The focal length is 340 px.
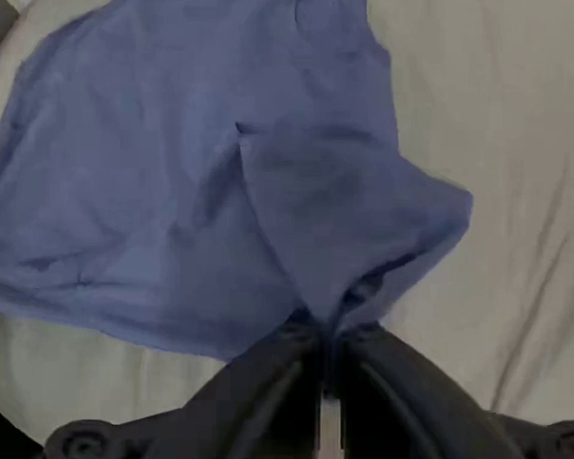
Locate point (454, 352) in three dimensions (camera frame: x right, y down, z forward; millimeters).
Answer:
(85, 68, 161)

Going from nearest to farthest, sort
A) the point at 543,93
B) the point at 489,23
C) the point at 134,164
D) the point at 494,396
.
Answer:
the point at 494,396 → the point at 543,93 → the point at 489,23 → the point at 134,164

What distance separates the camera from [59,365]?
0.841ft

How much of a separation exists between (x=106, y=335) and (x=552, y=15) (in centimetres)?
44.0

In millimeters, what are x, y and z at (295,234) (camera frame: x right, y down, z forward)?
(5, 3, 203)

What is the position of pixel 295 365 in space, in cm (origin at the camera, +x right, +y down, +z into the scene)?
(0.1, 3.4, 8.3)

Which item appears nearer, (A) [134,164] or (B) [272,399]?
(B) [272,399]

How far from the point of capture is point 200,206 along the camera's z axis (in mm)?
240

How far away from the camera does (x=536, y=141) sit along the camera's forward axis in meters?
0.17

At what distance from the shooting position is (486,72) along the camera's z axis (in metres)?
0.19

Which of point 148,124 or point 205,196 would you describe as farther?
point 148,124

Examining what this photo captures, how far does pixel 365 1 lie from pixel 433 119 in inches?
5.44

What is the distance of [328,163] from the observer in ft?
0.69

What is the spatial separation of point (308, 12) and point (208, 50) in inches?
3.92

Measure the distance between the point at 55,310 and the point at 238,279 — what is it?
18.9 centimetres

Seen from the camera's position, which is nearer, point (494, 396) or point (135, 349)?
point (494, 396)

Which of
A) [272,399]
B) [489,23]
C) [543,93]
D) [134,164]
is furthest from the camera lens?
[134,164]

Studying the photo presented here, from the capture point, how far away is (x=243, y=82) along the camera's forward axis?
0.846 feet

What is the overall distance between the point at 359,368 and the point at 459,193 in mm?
140

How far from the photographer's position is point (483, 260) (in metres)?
0.17

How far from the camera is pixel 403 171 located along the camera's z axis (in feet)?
0.64

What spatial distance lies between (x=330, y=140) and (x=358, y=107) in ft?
0.10

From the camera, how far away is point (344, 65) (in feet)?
0.76
